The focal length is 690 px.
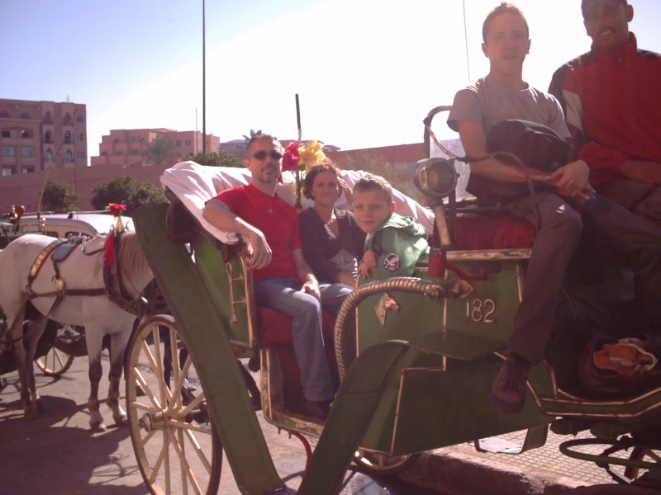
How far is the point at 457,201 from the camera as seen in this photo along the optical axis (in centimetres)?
329

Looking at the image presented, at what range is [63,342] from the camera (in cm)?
714

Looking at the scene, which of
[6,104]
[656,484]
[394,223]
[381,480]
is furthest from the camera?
[6,104]

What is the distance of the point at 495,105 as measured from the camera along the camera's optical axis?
278 cm

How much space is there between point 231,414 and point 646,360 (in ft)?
6.86

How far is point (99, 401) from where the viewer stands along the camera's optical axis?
263 inches

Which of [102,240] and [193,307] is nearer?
[193,307]

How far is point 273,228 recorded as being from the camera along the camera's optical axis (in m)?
4.03

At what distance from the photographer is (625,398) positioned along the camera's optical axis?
2242 millimetres

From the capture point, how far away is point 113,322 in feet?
20.3

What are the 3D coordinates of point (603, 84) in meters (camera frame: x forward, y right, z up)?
(2.86, 1.13, 0.67)

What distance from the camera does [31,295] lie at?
6668 mm

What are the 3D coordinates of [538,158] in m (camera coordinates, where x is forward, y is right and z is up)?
(2.54, 0.76, 0.33)

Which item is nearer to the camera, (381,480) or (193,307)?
(193,307)

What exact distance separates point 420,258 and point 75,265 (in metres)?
4.36

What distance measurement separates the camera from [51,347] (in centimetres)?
770

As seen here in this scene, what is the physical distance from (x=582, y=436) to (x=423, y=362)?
2433 mm

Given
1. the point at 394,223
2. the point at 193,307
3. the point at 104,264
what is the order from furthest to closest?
the point at 104,264 → the point at 193,307 → the point at 394,223

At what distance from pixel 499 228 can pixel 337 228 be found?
75.0 inches

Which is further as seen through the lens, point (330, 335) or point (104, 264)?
point (104, 264)

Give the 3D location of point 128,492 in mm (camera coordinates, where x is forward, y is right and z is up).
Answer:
(4578, -1335, -1618)

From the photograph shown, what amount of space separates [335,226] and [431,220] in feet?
2.81

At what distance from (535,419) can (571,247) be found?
83 centimetres
